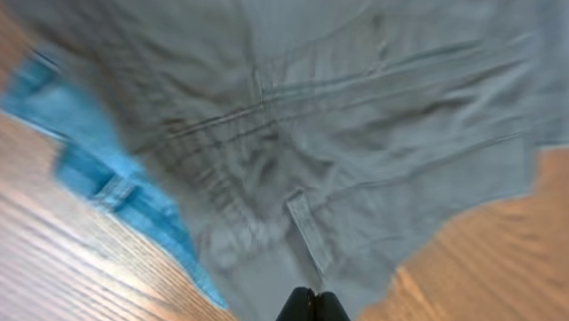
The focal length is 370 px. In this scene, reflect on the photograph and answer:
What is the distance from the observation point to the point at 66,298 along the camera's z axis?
0.929 ft

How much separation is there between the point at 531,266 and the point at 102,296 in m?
0.397

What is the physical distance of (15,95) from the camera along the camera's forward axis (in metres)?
0.237

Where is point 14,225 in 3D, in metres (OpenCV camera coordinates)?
(-0.179, 0.043, 0.260)

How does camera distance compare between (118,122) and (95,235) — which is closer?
(118,122)

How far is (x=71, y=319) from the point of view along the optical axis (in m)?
0.289

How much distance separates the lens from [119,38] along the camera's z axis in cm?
23.3

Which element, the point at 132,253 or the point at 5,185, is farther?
the point at 132,253

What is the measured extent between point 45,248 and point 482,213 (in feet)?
1.151

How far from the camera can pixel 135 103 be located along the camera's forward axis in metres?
0.245

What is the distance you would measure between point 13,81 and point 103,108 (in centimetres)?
5.0

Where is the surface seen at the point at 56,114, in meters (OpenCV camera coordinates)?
(-0.141, -0.028, 0.243)

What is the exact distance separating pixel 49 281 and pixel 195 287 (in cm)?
10.1

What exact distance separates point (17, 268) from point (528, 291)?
18.07 inches

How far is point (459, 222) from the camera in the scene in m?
0.322

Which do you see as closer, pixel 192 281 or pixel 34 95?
pixel 34 95

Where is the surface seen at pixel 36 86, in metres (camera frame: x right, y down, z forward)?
(-0.148, -0.044, 0.237)

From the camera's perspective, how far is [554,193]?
0.332 metres

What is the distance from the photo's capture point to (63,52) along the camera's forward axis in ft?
0.765

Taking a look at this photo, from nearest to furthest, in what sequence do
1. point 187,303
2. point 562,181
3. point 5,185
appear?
point 5,185
point 187,303
point 562,181

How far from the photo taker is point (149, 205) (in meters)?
0.264

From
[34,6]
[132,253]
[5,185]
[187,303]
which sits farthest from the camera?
[187,303]

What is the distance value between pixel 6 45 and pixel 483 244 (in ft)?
1.288
